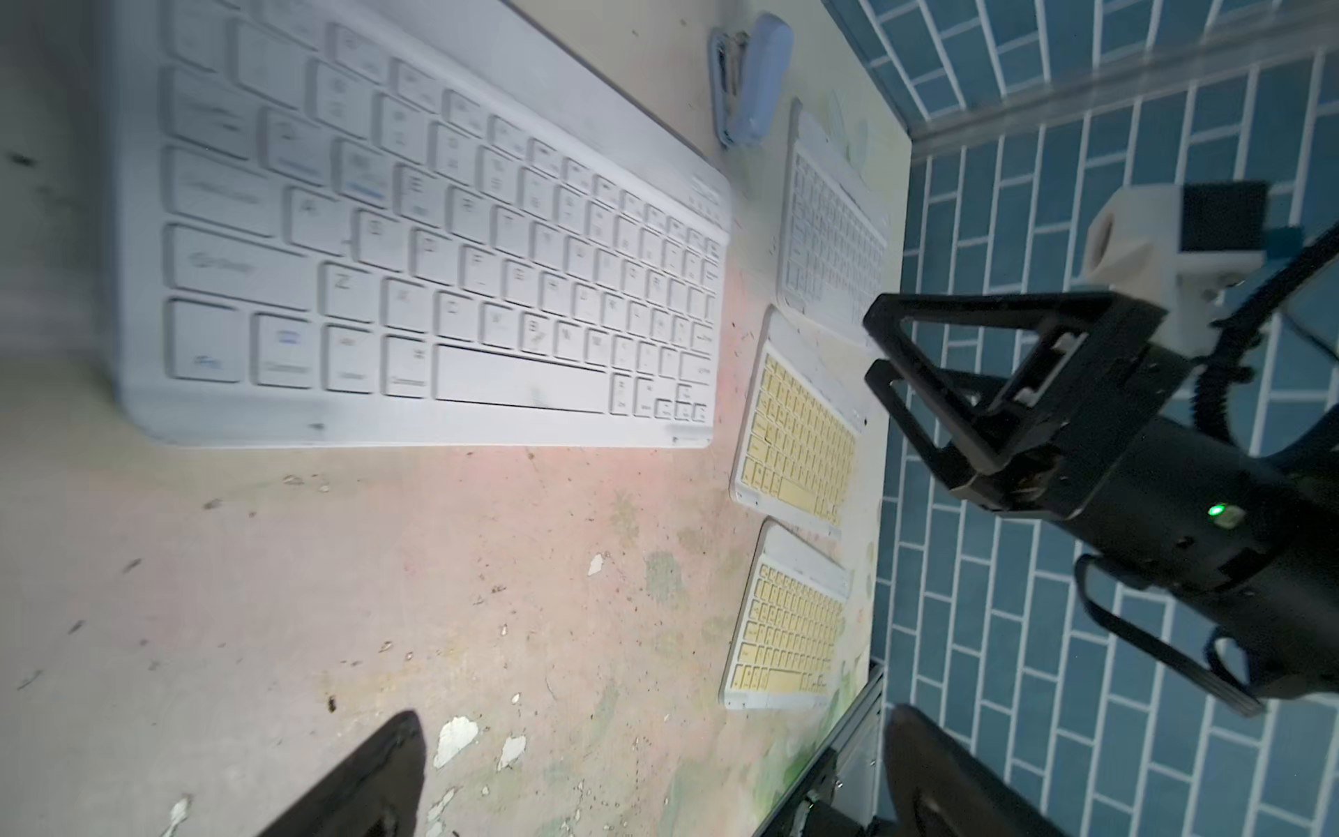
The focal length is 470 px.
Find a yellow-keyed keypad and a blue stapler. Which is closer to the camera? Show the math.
Yellow-keyed keypad: at (792, 629), depth ≈ 45.7 cm
Blue stapler: at (750, 59), depth ≈ 27.4 cm
Comparison: 27.4 < 45.7
Closer to the camera: blue stapler
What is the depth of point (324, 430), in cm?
14.1
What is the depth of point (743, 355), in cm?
35.1
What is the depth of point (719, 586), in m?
0.357
